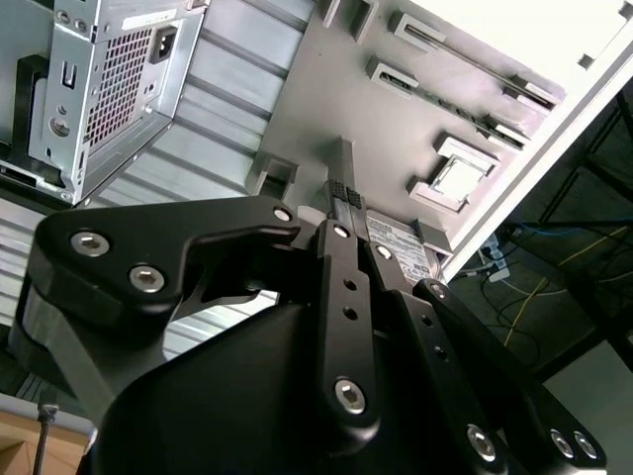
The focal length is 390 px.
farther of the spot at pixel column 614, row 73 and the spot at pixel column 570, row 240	The spot at pixel column 570, row 240.
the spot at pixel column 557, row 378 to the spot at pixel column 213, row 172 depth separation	53.9 in.
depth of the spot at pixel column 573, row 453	3.1 in.
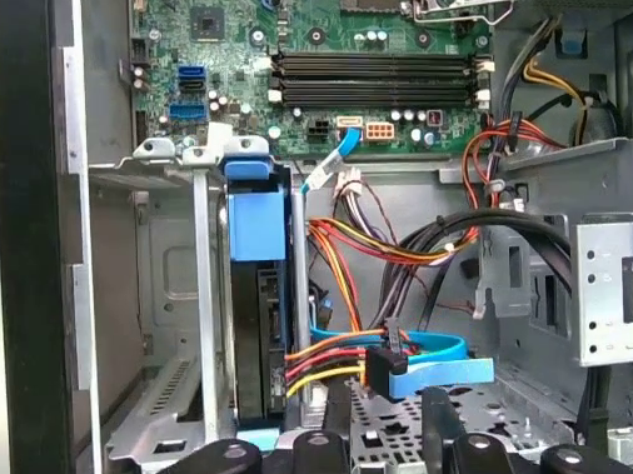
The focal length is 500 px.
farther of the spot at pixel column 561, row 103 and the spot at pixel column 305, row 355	The spot at pixel column 561, row 103.
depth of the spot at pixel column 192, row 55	13.1 in.
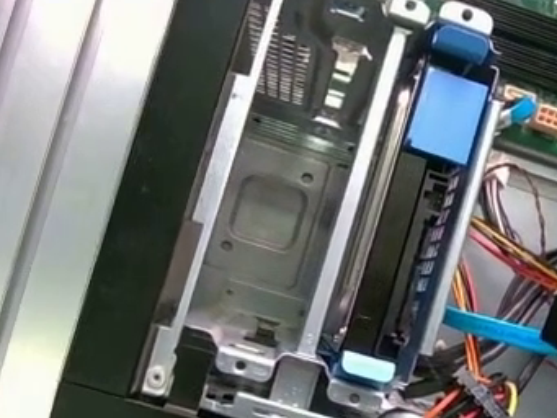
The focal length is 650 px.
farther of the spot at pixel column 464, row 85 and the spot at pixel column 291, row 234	The spot at pixel column 291, row 234.
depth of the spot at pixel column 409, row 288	7.9 in.
